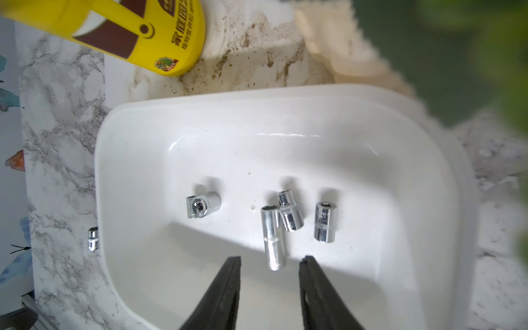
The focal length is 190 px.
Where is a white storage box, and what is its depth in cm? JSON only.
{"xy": [99, 160], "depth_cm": 15.7}
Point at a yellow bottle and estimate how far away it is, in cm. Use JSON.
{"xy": [128, 31], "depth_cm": 11.5}
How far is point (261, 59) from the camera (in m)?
0.15
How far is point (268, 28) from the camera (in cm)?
14.0
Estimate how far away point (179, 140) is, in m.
0.20
